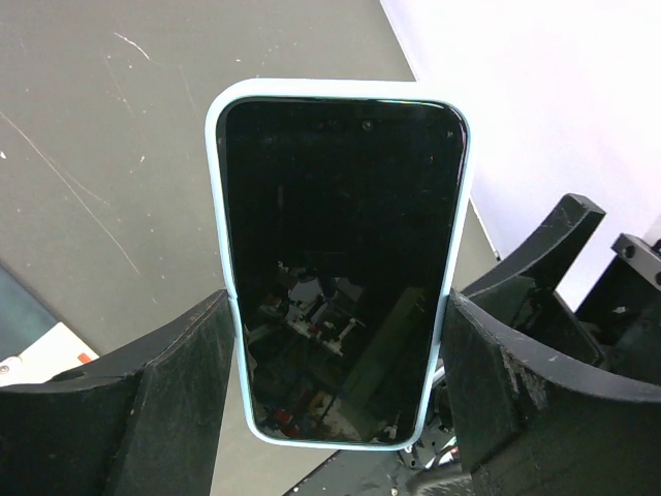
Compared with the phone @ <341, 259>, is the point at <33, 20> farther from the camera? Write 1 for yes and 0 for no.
1
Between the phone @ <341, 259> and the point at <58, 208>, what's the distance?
About 35 cm.
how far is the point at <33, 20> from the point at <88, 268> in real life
Around 25 cm, point to point.
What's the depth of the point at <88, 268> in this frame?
Estimated at 37 cm.
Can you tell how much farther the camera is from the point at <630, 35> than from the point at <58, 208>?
14 cm more distance.
